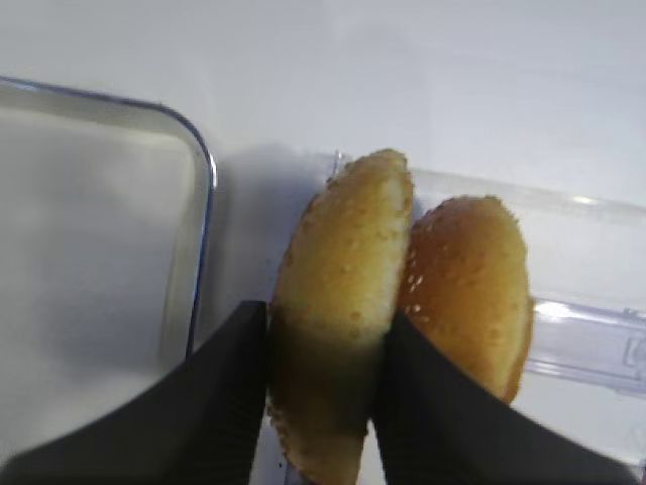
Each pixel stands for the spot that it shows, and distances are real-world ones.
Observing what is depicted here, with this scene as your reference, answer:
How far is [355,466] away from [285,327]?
0.039 meters

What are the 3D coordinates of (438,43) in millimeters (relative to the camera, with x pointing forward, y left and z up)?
(225, -51, 83)

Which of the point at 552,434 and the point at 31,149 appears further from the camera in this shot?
the point at 31,149

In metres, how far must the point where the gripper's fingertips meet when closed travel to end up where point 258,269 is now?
0.120

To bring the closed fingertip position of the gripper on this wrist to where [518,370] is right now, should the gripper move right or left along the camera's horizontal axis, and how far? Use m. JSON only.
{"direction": "right", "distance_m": 0.054}

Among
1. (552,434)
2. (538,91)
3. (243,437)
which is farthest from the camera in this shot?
(538,91)

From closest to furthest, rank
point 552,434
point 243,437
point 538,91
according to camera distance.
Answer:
point 552,434, point 243,437, point 538,91

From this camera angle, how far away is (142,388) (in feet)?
0.800

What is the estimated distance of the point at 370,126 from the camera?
0.229m

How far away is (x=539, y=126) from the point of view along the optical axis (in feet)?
0.744

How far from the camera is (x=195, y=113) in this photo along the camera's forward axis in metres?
0.232

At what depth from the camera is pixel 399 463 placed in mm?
88

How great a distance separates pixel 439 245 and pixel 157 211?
0.469 feet

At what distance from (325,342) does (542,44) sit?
18.4 centimetres

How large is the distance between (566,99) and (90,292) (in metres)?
0.241

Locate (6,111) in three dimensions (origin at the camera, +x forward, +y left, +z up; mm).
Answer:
(233, 149, 54)

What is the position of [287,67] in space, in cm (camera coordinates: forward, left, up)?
(22.8, 1.8, 7.4)

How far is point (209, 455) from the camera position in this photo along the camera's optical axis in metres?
0.063

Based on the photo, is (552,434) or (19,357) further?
(19,357)

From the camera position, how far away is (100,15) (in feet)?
0.748

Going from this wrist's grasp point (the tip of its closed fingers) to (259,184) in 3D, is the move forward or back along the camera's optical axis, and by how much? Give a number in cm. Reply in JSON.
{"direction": "forward", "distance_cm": 11.2}

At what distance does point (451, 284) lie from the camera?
0.143m

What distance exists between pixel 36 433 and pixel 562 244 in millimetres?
272

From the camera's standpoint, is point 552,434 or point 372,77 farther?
point 372,77

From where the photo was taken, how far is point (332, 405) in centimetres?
11.3

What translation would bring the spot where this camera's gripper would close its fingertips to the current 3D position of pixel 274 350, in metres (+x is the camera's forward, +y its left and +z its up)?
(-0.002, 0.012, -0.005)

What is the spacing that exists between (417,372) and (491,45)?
0.606ft
